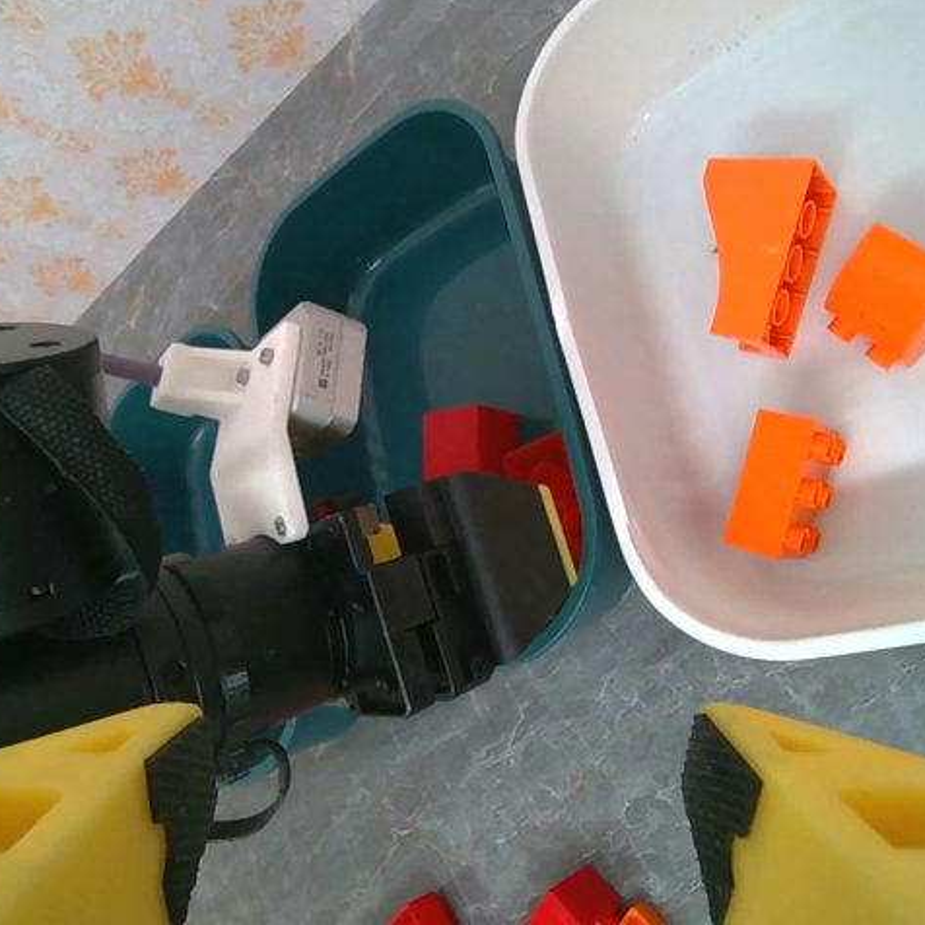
How far does the hand have to reach forward to get level with the orange lego at (772, 205)?
203 millimetres

to get to the white tray at (924, 98), which way does the gripper go and how far on each axis
166 millimetres right, then 69 millimetres up, then 220 millimetres forward

Does the extended centerline of the gripper come within 31 millimetres of the red lego at (465, 438)?
no

Which way is the orange lego at (772, 205) from the fingertips, left or right, and how far?
112 millimetres right

How far ahead of your fingertips is the red lego at (465, 438), counting only the way the gripper faces?
237 millimetres

How far up or down in the gripper frame must the TCP shift to be aligned with the orange lego at (772, 205)?
35 millimetres up

